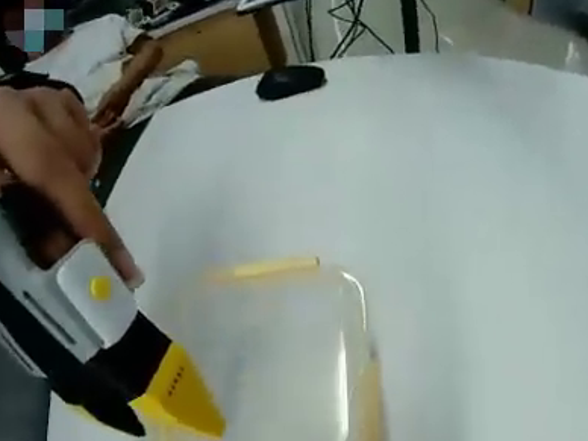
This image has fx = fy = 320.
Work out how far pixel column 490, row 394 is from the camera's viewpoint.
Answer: 15.9 cm
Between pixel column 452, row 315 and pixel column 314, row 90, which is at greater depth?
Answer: Pixel column 314, row 90
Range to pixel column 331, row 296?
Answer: 23.5 cm
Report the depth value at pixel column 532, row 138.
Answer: 29.5 cm
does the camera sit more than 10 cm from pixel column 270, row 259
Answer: Yes
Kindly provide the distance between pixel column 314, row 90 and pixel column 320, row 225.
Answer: 25.2 cm
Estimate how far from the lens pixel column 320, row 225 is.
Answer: 27.9 cm
